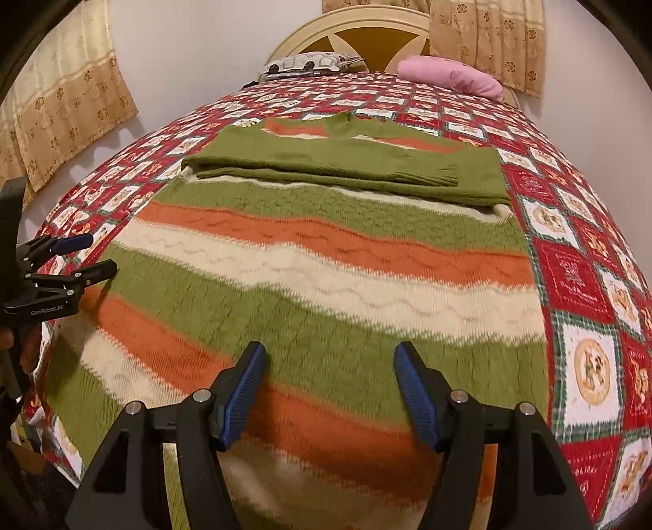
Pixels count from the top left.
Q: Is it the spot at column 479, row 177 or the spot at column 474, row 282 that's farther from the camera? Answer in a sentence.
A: The spot at column 479, row 177 is deeper.
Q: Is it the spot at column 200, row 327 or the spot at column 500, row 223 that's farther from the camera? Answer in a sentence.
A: The spot at column 500, row 223 is deeper.
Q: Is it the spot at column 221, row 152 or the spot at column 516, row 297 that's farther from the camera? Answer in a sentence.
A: The spot at column 221, row 152 is deeper.
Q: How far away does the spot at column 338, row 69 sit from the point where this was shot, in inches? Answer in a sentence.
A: It's roughly 40.3 inches from the lens.
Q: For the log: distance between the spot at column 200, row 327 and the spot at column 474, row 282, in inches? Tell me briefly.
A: Roughly 6.9 inches in a straight line.
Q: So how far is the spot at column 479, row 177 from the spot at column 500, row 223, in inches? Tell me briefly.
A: approx 3.1 inches
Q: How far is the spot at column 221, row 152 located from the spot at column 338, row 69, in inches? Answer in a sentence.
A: It's about 50.4 inches.
